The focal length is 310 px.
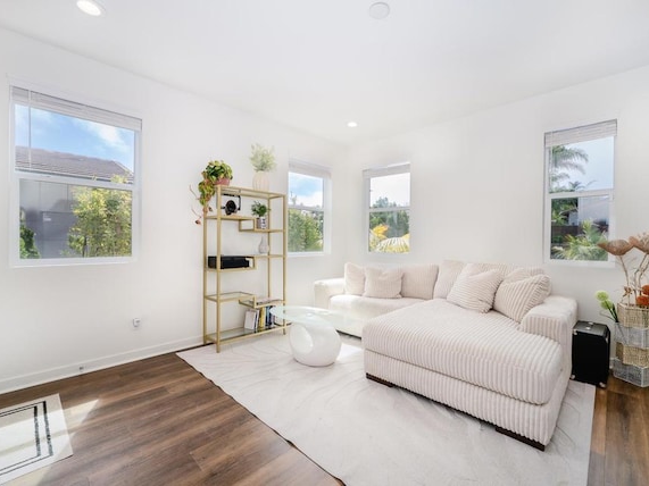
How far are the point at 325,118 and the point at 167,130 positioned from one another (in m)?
1.75

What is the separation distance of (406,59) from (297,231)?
2525 mm

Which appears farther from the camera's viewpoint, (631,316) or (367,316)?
(367,316)

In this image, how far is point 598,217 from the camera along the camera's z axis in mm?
2837

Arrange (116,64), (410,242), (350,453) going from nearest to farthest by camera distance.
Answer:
(350,453) < (116,64) < (410,242)

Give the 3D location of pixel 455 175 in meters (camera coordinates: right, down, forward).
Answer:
(1.59, -0.82, 3.74)

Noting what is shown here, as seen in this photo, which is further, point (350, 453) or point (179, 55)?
point (179, 55)

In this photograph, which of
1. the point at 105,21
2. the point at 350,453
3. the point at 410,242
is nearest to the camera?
the point at 350,453

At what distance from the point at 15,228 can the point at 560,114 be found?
4.78 metres

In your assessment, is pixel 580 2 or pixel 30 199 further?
pixel 30 199

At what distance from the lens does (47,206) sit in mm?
2553

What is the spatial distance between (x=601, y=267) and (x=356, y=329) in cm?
241

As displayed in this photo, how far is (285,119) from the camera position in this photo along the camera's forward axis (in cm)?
387

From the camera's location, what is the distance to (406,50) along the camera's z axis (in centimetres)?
240

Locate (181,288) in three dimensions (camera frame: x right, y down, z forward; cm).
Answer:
(-145, 47, 322)

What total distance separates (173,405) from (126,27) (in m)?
2.66

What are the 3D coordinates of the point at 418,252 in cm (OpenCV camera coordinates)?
(125, 13, 407)

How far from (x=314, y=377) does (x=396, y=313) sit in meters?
0.86

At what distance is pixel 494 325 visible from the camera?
7.68ft

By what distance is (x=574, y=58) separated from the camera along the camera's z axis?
8.03 ft

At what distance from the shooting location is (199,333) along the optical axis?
132 inches

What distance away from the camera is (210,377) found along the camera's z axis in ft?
8.41

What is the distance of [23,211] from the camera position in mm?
2451
